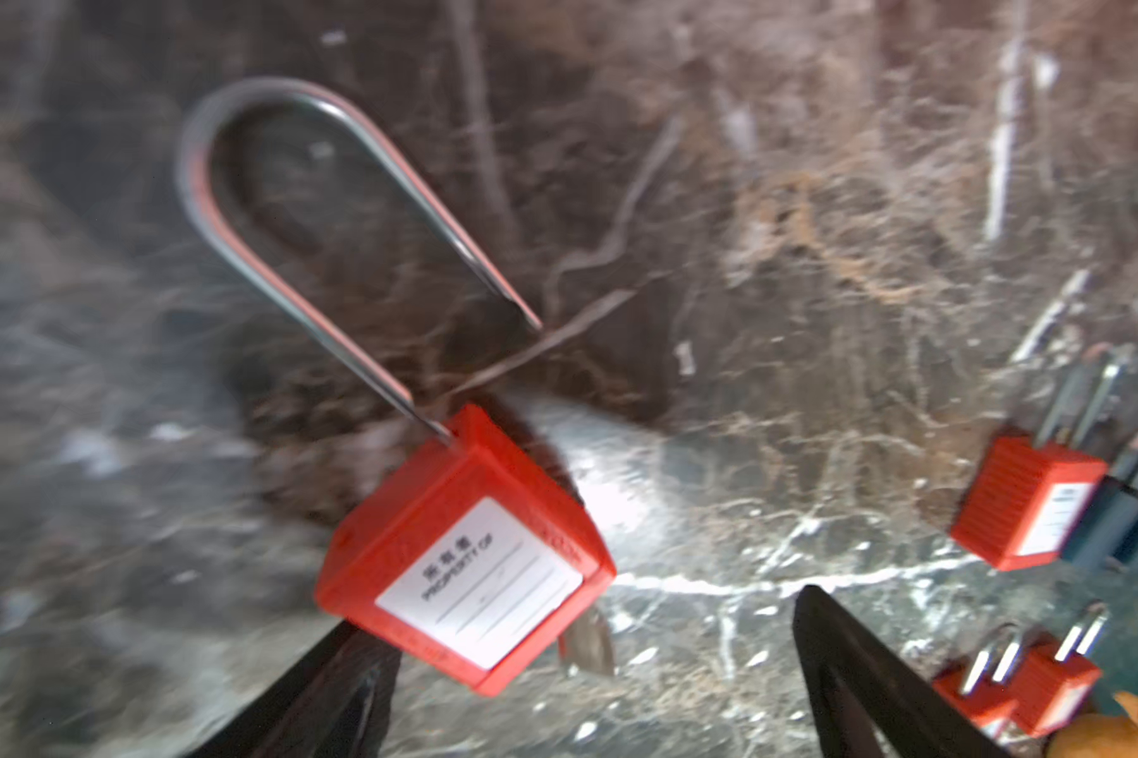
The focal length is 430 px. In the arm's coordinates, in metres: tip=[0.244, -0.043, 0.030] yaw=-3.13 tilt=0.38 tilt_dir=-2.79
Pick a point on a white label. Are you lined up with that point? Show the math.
White label: at (490, 580)
Spot straight below the gripper: (562, 544)
Offset right in the picture ≈ -0.021 m
Offset up in the picture ≈ 0.016 m, ignoring height (the point only appears below the landing spot because of the viewpoint)
Picture right, in the arm's axes = (cos(yaw), sin(yaw)) = (cos(-3.13), sin(-3.13)) = (-1.000, -0.012)
Picture up, in the arm's axes = (-sin(yaw), cos(yaw)) = (0.012, -1.000)
Move = offset right · picture right + offset up · picture up = -0.021 · (-1.000, -0.012) + 0.016 · (0.012, -1.000) = (0.021, -0.016) m
Target = tip + move = (0.244, -0.043) + (0.021, -0.016) = (0.265, -0.059) m
Distance to move = √(0.021² + (-0.016)²) = 0.026 m
Lined up (within 0.02 m)? 0.026 ≥ 0.02, so no
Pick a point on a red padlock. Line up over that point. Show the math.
Red padlock: at (1051, 683)
Spot straight below the gripper: (562, 544)
Offset right in the picture ≈ 0.293 m
Offset up in the picture ≈ -0.171 m
Picture right, in the arm's axes = (cos(yaw), sin(yaw)) = (cos(-3.13), sin(-3.13)) = (-1.000, -0.012)
Picture up, in the arm's axes = (-sin(yaw), cos(yaw)) = (0.012, -1.000)
Move = offset right · picture right + offset up · picture up = 0.293 · (-1.000, -0.012) + (-0.171) · (0.012, -1.000) = (-0.295, 0.167) m
Target = tip + move = (0.244, -0.043) + (-0.295, 0.167) = (-0.051, 0.124) m
Distance to move = √((-0.295)² + 0.167²) = 0.339 m
Lined up already (within 0.02 m)? 0.339 ≥ 0.02, so no
